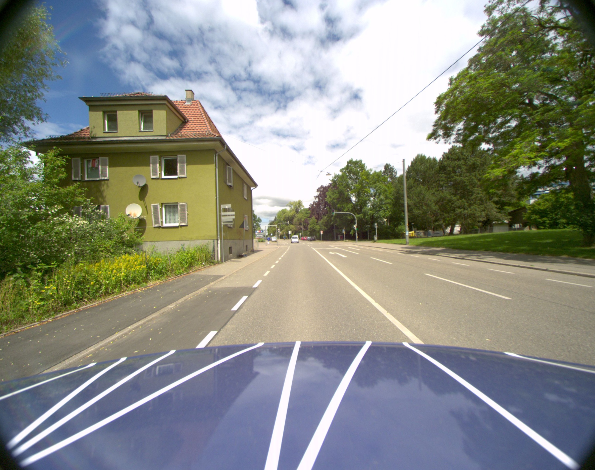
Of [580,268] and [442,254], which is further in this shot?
[442,254]

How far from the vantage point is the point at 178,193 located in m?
11.8

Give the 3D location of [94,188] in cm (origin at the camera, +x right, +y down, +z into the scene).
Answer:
(-1151, -275, 1181)

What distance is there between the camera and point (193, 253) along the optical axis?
973cm

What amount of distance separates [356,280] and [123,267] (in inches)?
294

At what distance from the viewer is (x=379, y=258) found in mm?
13828

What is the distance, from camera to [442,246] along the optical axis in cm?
1942

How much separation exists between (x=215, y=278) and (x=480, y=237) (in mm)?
27154

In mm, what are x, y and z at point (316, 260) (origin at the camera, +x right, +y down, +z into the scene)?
(1179, 1516, 13599)

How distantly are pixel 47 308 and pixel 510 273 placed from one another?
13889 millimetres

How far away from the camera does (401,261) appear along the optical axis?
1189cm

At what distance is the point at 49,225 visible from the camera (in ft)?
16.1

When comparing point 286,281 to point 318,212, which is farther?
point 318,212

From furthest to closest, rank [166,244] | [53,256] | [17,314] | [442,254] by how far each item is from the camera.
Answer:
[442,254], [166,244], [53,256], [17,314]

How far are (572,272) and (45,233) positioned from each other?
1631 centimetres

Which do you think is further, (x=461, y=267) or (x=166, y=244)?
(x=166, y=244)

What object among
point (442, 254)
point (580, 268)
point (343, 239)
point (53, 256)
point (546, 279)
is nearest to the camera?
point (53, 256)

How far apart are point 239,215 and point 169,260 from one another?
26.7ft

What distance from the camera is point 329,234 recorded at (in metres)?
59.5

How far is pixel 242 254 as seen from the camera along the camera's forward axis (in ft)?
51.2

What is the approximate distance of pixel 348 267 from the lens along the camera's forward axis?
10365mm

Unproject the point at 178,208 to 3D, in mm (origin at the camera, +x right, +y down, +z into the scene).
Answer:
(-6759, -1586, 11706)

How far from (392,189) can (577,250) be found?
35919mm
